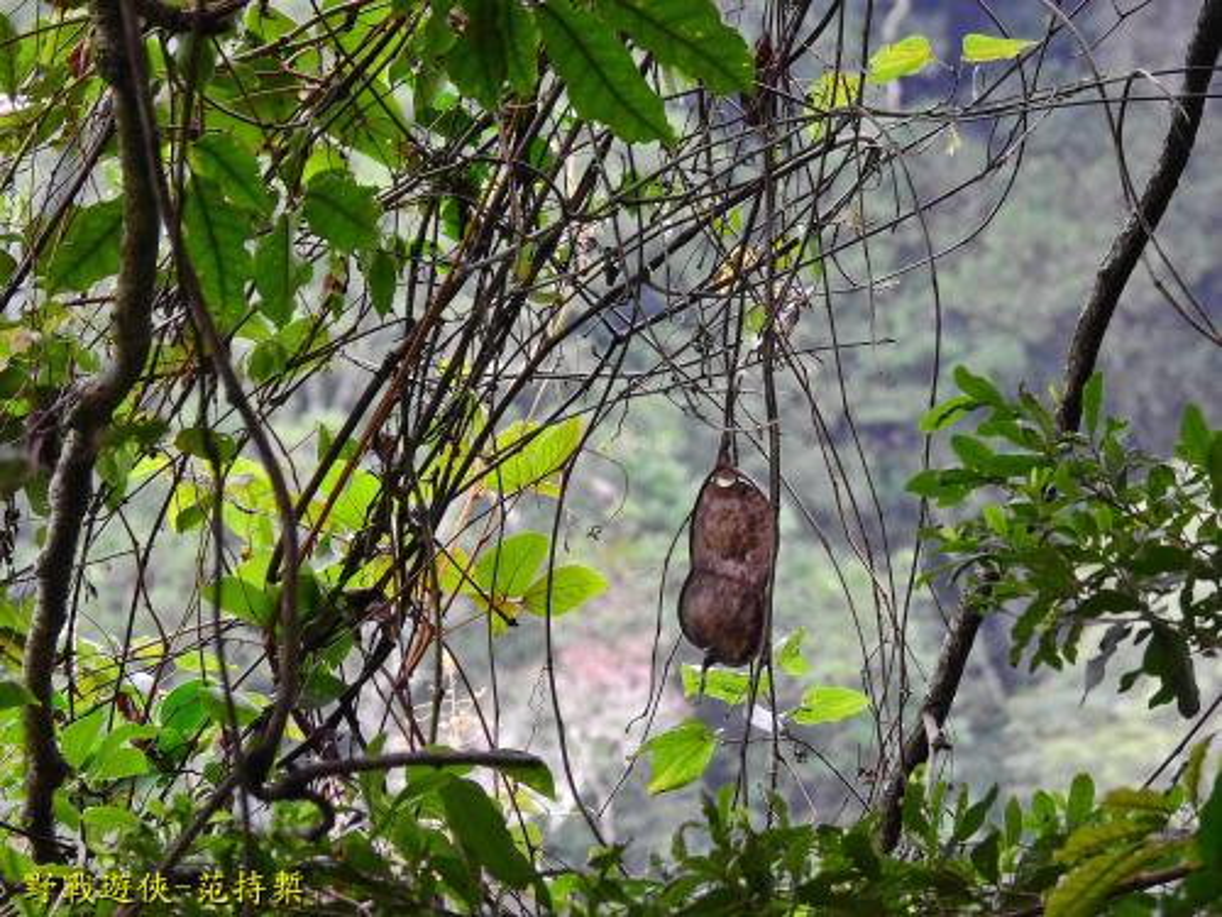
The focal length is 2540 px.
Before I do anything, I need to know how wide the hanging brown pod @ (x=729, y=568) is. I need it in meters.
About 0.05 m.

What's the real length of the hanging brown pod @ (x=729, y=568), longest dimension in meters?
About 0.12 m.

How long does the green leaf @ (x=218, y=248) measure from end to end in meters?
About 0.08 m.

